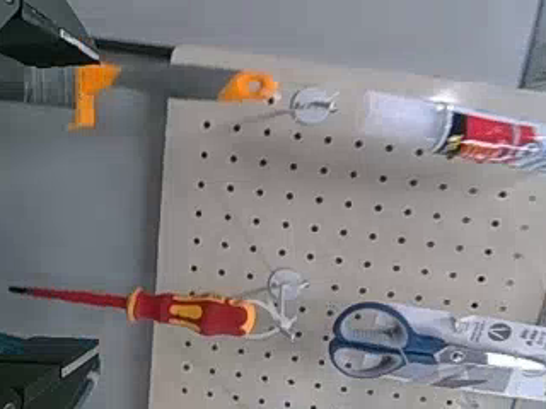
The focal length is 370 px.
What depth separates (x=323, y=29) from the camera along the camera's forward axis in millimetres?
360

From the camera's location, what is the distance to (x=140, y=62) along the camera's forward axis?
0.363 meters

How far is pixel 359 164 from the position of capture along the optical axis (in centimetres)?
35.2

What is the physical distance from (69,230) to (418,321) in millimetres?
368

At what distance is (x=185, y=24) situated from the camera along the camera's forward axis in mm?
365

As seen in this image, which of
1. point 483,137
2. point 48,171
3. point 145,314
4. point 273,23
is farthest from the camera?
point 48,171

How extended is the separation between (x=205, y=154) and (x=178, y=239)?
9.1 cm

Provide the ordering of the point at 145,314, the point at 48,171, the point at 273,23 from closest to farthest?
the point at 145,314, the point at 273,23, the point at 48,171

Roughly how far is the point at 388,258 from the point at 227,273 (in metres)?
0.162

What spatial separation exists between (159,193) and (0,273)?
215mm

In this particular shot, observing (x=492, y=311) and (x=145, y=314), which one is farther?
(x=492, y=311)

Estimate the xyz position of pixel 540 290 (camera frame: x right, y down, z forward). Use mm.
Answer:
(270, 87, 366)

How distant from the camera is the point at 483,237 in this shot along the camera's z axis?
359 millimetres

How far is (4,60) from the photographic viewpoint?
260 mm

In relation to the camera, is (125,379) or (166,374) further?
(125,379)

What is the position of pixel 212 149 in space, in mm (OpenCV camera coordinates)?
(-58, -53, 357)

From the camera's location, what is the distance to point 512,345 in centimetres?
28.7

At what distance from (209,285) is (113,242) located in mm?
121

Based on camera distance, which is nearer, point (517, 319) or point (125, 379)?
point (517, 319)

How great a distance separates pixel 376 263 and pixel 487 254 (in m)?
0.110

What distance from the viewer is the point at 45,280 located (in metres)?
0.425

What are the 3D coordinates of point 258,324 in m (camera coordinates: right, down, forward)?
(-0.015, 0.126, 0.387)

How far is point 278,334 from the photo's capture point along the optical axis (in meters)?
0.387
